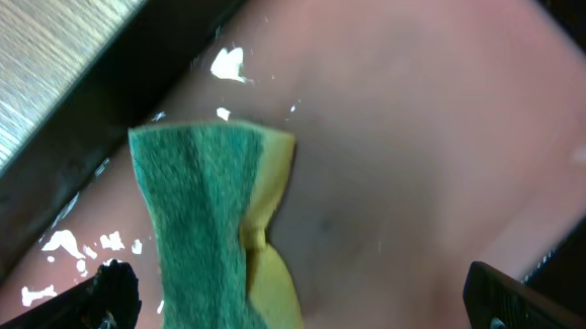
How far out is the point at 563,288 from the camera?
0.13 meters

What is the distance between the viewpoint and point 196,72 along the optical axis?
0.14 m

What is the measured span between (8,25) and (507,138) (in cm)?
21.4

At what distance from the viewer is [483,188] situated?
0.472 feet

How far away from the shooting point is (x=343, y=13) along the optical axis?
0.14 metres

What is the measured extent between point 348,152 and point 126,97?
0.291ft

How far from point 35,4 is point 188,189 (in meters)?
0.10

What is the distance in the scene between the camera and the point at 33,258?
14.3 centimetres

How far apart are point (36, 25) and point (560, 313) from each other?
19.2 cm

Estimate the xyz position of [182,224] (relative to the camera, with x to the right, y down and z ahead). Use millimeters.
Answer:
(-45, 25, 137)

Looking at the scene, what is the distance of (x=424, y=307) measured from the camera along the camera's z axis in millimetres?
148

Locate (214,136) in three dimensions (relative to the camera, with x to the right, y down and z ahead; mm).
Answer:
(-31, -11, 131)

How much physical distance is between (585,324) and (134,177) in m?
0.15

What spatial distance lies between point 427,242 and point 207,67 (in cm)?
12.2

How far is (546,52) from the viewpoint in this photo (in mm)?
139

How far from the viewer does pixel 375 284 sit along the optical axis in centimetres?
14.7

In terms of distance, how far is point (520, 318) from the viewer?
69 mm

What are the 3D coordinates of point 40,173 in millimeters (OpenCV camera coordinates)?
(-85, 3, 112)
